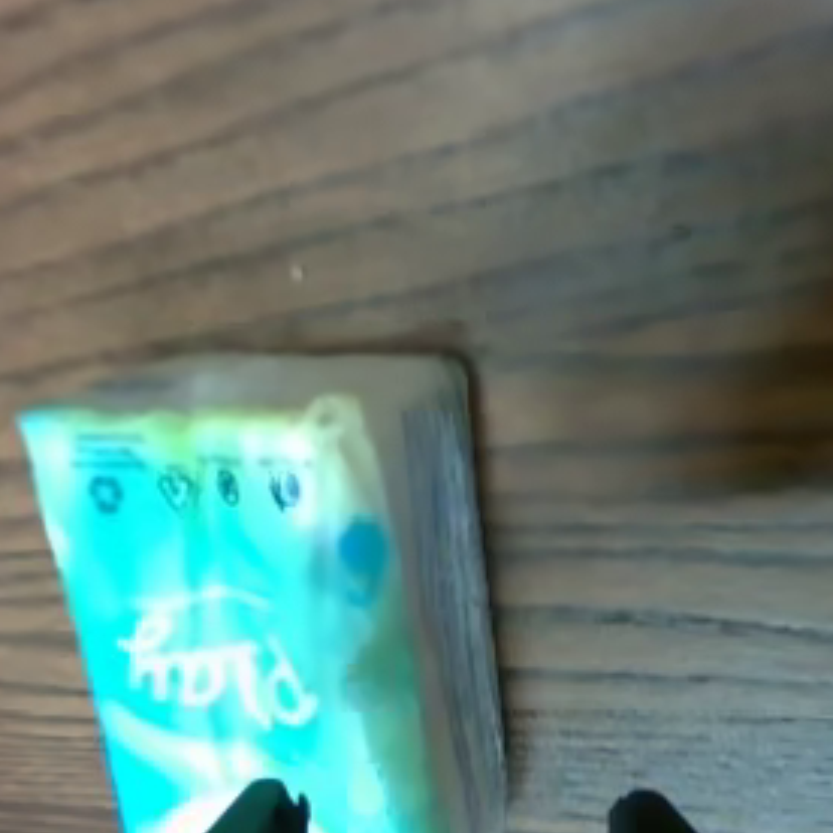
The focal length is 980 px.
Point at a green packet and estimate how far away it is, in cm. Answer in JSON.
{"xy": [255, 478], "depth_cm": 10.7}
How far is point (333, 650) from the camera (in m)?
0.110
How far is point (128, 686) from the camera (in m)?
0.121
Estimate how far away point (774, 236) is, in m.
0.109
